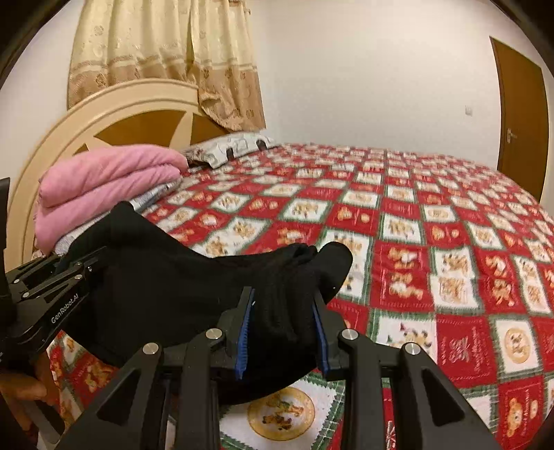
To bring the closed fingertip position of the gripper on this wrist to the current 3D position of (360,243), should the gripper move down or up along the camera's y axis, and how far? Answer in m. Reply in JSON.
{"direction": "up", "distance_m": 0.028}

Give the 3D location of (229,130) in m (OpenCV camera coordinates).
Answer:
(-0.344, -0.744, 1.313)

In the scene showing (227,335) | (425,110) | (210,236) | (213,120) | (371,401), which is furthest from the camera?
(425,110)

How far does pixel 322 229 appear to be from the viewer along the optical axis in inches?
14.22

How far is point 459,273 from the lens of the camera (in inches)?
9.00

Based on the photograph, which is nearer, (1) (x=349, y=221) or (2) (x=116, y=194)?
(1) (x=349, y=221)

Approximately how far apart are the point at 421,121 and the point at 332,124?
0.905 meters

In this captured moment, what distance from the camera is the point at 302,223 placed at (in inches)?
15.06

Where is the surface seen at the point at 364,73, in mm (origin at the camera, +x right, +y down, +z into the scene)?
(807, -1555, 1438)

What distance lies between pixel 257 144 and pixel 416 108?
1601 mm

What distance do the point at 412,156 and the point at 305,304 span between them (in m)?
1.182

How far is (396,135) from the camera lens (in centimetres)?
163.3

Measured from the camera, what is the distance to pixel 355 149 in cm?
105.3

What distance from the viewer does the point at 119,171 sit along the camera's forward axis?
0.463 meters

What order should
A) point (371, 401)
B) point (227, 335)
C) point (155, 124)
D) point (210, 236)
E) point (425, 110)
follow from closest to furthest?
1. point (371, 401)
2. point (227, 335)
3. point (210, 236)
4. point (155, 124)
5. point (425, 110)

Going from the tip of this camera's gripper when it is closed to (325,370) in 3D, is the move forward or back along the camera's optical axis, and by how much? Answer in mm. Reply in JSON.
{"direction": "back", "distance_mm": 69}

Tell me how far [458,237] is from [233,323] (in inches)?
16.40

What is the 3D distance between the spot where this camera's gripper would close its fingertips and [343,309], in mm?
121

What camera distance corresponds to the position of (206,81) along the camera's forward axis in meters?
1.069

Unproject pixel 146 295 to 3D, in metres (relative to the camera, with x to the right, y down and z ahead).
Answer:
(-0.100, 0.043, 0.133)

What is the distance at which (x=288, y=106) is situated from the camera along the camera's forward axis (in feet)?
6.139

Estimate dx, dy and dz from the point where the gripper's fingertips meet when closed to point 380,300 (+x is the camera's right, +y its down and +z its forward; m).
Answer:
(0.118, 0.037, 0.095)

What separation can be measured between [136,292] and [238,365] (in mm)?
120

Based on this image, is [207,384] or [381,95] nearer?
[207,384]

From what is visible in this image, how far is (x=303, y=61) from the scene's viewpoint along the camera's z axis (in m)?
1.567

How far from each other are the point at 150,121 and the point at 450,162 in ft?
5.306

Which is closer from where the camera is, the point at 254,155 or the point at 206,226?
the point at 206,226
